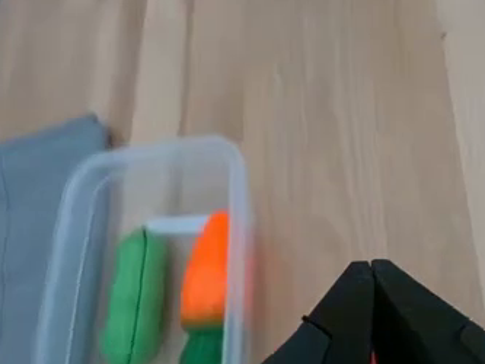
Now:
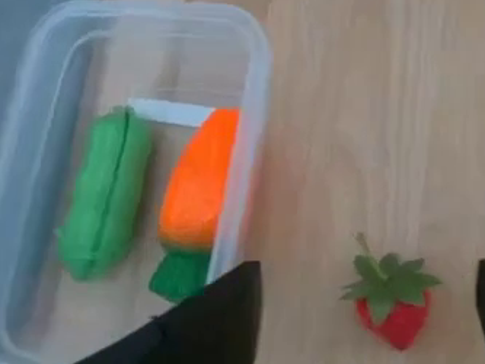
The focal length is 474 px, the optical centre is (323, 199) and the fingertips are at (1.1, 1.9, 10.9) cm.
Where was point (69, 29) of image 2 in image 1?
[92, 177]
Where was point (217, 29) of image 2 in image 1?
[204, 154]
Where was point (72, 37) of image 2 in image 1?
[94, 182]
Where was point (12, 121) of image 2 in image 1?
[58, 251]
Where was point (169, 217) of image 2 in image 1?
[188, 305]
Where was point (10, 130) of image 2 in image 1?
[57, 258]
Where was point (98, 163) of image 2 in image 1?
[126, 274]
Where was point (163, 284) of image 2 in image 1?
[191, 360]
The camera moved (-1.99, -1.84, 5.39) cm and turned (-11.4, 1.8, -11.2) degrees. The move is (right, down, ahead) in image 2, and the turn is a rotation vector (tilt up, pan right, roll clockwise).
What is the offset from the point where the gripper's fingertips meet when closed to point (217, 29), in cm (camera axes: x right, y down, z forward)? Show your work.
Same point in image 1: (204, 154)
Lens distortion: small
Without the rotation = (204, 154) rotated by (11.4, -1.8, 11.2) degrees = (203, 30)
Disparity in x = 203 - 217 = -14 px
Pixels from centre = 203 - 323 = -120 px
Depth = (focal length × move right - pixels from centre × move ahead) / disparity = (474 × (-1.99) - (-120) × 5.39) / (-14) = (-943.26 - (-646.8)) / (-14) = -296.46 / (-14) = 21.2 cm
Right of the camera = (x - centre x) × depth / focal length = (217 - 323) × 21.2 / 474 = -4.7 cm
Down from the camera = (y - centre y) × depth / focal length = (29 - 199) × 21.2 / 474 = -7.6 cm
From the fingertips = (right, down, depth) - fingertips = (-4.7, -7.6, 21.2) - (1.1, 1.9, 10.9) = (-5.8, -9.5, 10.3) cm
Between the fingers? no
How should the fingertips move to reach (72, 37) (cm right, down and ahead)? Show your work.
Same point in image 1: (94, 182)
Lens distortion: small, but the point shifts too little to triangulate reliably
Depth by eye ≈ 22.9 cm
Right of the camera ≈ -12.3 cm
Down from the camera ≈ -7.9 cm
From the fingertips = (right, down, depth) - fingertips = (-12.3, -7.9, 22.9) - (1.1, 1.9, 10.9) = (-13.4, -9.8, 12.0) cm
Between the fingers? no
